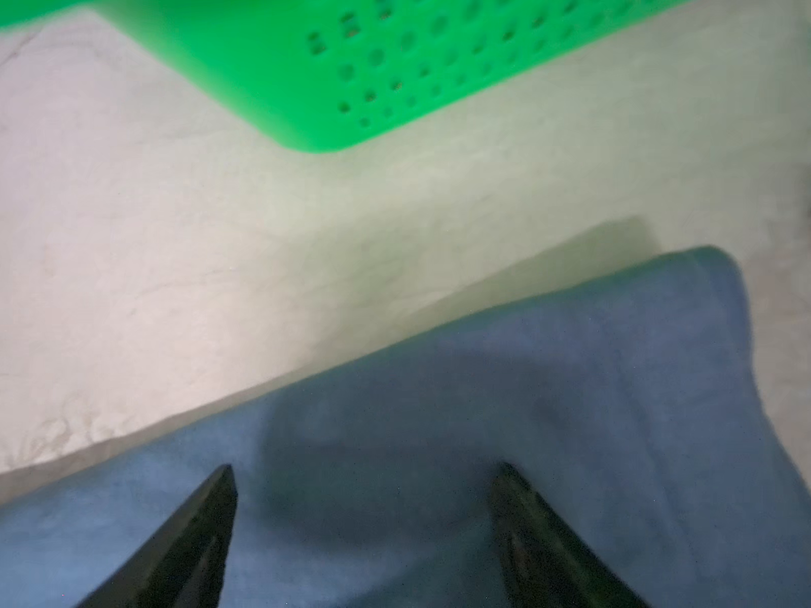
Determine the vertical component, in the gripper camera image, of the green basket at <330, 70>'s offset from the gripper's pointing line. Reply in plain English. Nudge it 10 centimeters up.
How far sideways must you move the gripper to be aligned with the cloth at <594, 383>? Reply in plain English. Probably 6 centimeters to the right.
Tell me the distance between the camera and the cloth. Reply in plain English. About 9 centimeters from the camera.
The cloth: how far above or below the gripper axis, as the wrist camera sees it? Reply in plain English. Jog 3 centimeters up.
